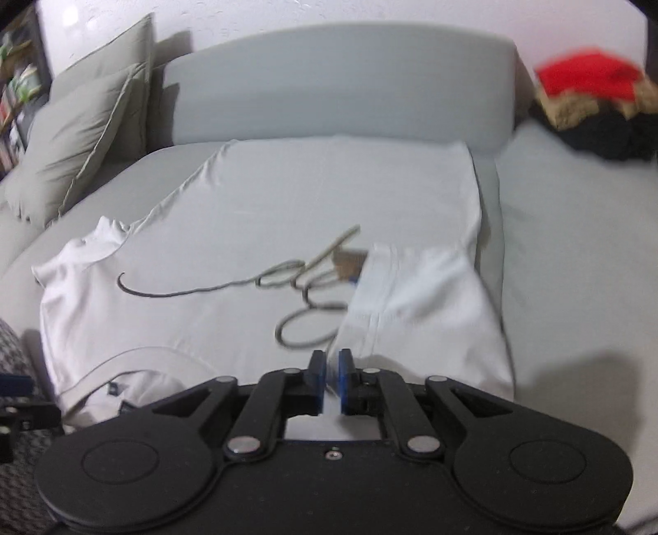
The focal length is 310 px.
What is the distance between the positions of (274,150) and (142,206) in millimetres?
259

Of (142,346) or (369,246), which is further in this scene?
(369,246)

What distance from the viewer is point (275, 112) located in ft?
1.83

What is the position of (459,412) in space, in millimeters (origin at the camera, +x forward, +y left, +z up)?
(68, -31, -32)

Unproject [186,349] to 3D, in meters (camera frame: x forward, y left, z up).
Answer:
(0.218, 0.118, -0.050)

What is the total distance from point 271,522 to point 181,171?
1.987 ft

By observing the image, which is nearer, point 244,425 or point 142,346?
point 244,425

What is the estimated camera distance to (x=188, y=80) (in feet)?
1.94

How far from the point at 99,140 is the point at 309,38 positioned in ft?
1.80

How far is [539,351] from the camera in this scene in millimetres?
191

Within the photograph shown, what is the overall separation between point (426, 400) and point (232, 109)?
71.8cm

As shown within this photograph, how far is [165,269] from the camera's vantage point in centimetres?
29.5

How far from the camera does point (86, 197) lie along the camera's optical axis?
518mm

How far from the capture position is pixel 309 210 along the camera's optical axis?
0.36 m

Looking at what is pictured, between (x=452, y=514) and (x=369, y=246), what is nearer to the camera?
(x=452, y=514)

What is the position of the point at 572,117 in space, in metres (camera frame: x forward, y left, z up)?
(0.301, -0.358, 0.255)

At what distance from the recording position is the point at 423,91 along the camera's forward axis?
0.45 metres

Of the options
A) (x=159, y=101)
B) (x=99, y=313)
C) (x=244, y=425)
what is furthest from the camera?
(x=159, y=101)

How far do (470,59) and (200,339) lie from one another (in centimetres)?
58.4

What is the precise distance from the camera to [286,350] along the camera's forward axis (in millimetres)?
218

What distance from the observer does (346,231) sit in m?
0.33

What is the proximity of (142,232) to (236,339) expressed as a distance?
25.2 centimetres

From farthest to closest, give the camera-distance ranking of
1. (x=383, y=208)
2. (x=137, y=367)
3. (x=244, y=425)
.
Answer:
1. (x=383, y=208)
2. (x=137, y=367)
3. (x=244, y=425)
